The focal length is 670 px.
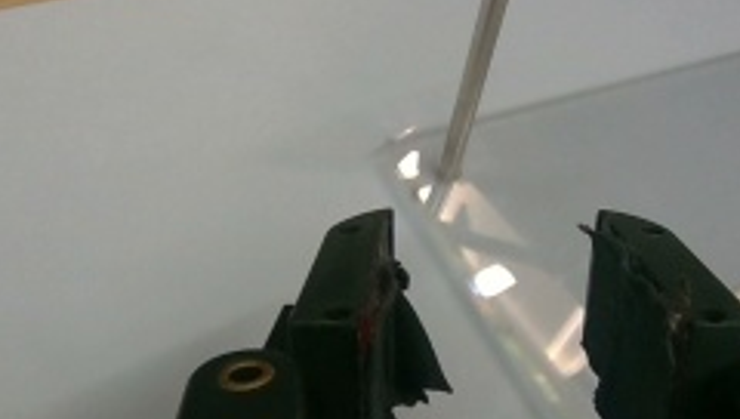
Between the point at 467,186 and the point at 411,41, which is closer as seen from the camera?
the point at 467,186

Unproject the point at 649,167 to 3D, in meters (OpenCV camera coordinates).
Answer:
(0.093, -0.014, 0.216)

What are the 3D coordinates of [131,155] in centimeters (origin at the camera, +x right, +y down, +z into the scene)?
(-6.6, -1.5, 19.3)

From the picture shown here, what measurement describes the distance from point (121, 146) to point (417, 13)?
11.8 cm

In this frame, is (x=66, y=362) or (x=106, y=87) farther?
(x=106, y=87)

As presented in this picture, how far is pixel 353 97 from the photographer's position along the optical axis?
8.66 inches

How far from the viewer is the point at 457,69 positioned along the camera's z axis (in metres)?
0.236

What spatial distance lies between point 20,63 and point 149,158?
5.5cm

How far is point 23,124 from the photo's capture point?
19.6 cm

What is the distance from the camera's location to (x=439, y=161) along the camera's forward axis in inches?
8.08

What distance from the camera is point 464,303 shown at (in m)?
0.174

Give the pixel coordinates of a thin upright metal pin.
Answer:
(473, 63)

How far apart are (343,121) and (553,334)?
9.2 centimetres

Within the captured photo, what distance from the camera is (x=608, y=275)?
91 millimetres

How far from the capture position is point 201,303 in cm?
16.6

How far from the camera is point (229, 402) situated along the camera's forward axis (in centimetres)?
6.7
